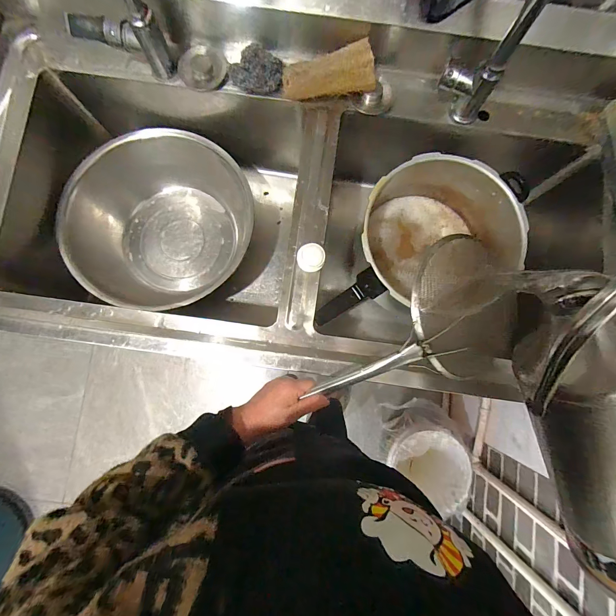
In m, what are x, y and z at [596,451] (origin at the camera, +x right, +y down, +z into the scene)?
(0.308, 0.153, 0.332)

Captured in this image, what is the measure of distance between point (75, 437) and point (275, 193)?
1.232m

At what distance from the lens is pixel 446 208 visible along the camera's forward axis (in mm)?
780

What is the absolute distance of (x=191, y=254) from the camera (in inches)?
30.31

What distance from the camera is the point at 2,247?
55.2 centimetres

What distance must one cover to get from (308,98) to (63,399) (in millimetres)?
1442

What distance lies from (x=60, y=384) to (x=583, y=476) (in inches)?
64.25

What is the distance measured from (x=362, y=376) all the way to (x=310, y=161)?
380mm

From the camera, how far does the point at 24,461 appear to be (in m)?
1.202

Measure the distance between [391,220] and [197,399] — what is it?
3.270 feet

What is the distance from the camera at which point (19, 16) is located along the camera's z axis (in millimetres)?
543

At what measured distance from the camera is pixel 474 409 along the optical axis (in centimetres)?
113.6

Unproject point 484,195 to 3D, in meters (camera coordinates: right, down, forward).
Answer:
(0.368, -0.235, 0.650)

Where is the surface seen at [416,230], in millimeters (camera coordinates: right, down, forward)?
(263, -188, 756)

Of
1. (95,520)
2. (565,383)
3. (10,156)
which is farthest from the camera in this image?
(10,156)

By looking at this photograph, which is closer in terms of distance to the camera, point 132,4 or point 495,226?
point 132,4

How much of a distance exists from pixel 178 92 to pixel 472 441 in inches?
49.87

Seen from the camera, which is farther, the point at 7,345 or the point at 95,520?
the point at 7,345

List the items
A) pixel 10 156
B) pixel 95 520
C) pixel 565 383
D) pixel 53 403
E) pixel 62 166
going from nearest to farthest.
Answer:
pixel 95 520
pixel 565 383
pixel 10 156
pixel 62 166
pixel 53 403

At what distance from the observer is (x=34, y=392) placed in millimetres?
1260

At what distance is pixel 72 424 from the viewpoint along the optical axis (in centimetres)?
125.2

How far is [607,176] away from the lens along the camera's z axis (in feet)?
1.865

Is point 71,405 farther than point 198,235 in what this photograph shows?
Yes
